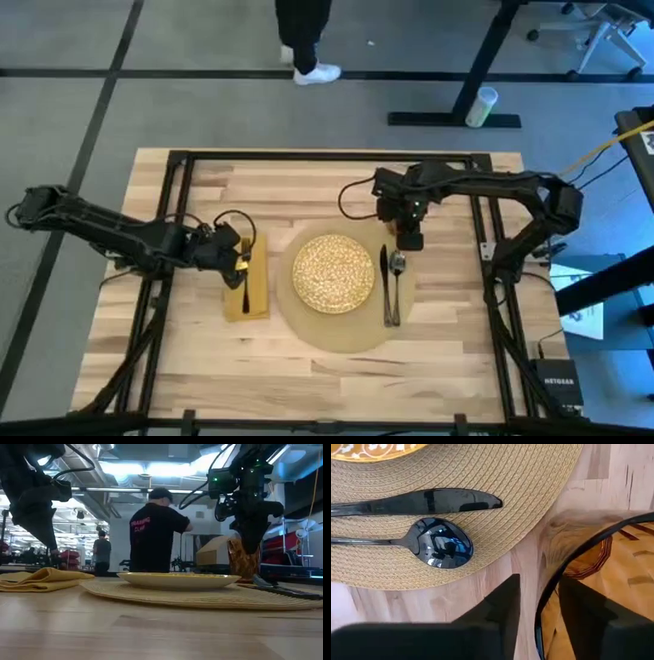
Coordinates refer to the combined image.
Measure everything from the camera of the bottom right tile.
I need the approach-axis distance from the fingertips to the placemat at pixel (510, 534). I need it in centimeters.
7.4

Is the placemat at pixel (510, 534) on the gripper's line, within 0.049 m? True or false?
true

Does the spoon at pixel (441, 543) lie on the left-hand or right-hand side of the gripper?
left

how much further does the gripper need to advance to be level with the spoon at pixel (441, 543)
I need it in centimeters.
5.3

